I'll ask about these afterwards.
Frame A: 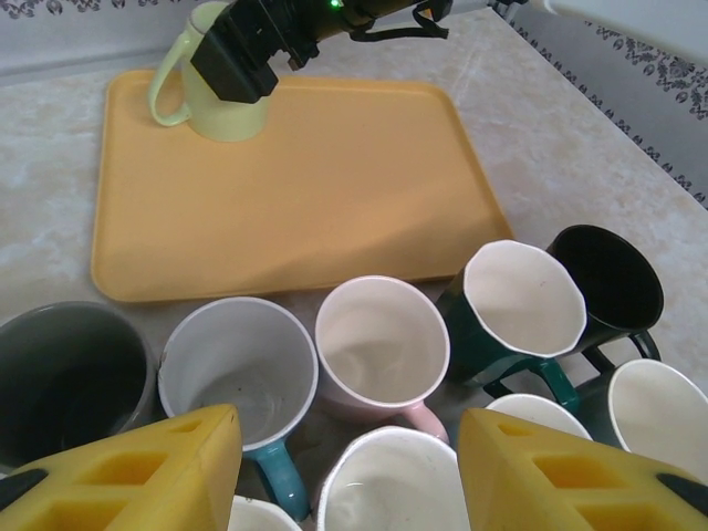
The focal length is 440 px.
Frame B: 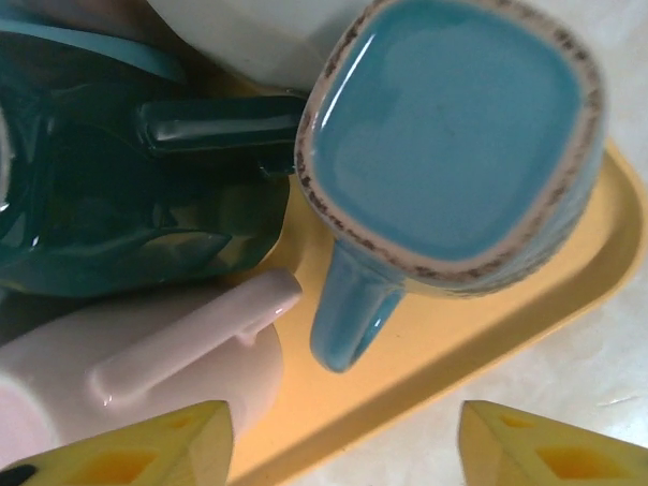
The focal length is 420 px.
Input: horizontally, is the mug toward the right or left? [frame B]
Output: right
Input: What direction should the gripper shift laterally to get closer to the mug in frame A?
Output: left
